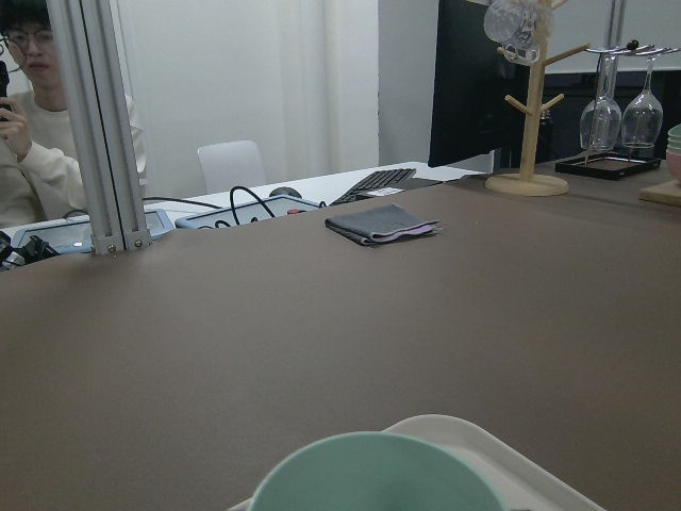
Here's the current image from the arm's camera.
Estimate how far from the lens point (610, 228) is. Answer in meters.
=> 0.685 meters
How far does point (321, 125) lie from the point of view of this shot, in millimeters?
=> 2739 millimeters
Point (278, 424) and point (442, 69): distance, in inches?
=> 31.8 inches
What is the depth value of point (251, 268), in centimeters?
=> 57.3 centimeters
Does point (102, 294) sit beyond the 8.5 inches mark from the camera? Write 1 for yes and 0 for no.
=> 1
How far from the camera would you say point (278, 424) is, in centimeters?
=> 31.5 centimeters
